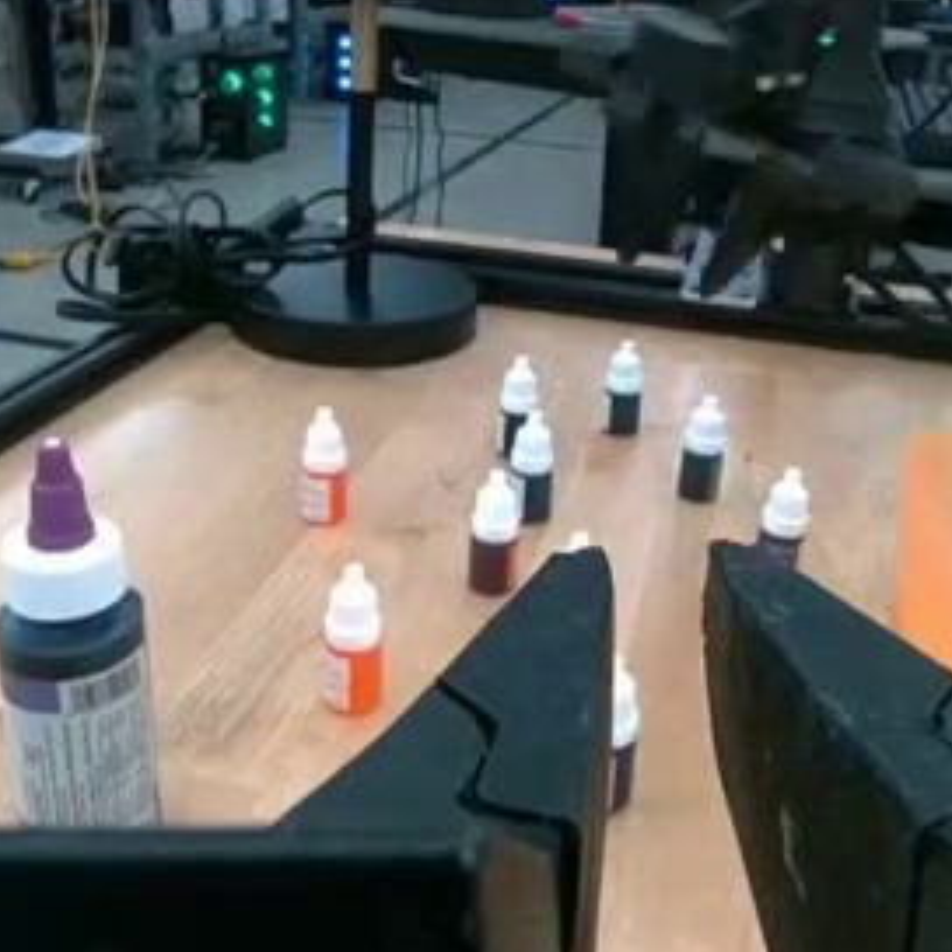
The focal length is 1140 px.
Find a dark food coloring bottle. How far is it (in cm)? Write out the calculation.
Position in the image: (498, 502)
Edges: (493, 474), (493, 593)
Apparent size = 593 - 474 = 119 px
Real size: about 4.7 cm
Depth = focal length * real size / apparent size = 1140 * 4.7 / 119 = 45.0 cm
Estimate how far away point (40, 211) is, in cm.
423.3
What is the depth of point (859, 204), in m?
0.486
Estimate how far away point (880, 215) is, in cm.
49.4
